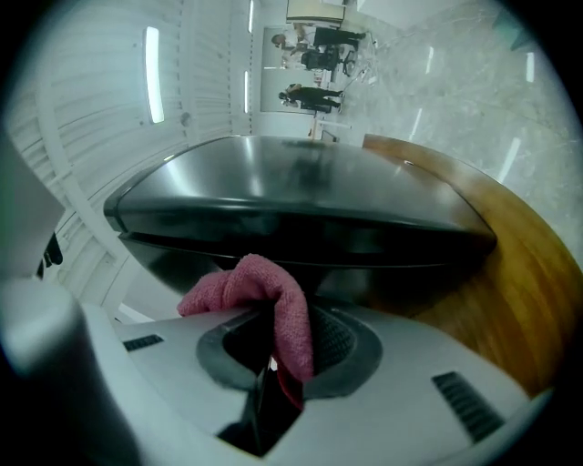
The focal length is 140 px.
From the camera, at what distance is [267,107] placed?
398.6cm

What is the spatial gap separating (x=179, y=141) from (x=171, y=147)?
21.9 centimetres

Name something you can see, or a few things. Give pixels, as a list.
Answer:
- fridge (301, 201)
- cloth (265, 287)

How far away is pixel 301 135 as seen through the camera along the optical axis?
460.8cm

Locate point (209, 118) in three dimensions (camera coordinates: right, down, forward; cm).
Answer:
(-167.0, -234.0, 220.3)

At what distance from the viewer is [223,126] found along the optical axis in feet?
9.252

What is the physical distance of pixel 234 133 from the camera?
3489 millimetres

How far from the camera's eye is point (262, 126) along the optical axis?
14.607ft

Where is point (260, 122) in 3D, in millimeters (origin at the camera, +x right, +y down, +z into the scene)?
(-1086, -4009, 4343)

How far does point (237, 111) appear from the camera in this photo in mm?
3116

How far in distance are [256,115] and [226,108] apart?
6.555ft

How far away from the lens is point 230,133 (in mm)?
3258

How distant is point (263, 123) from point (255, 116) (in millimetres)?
393

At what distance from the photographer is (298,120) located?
425.4 centimetres
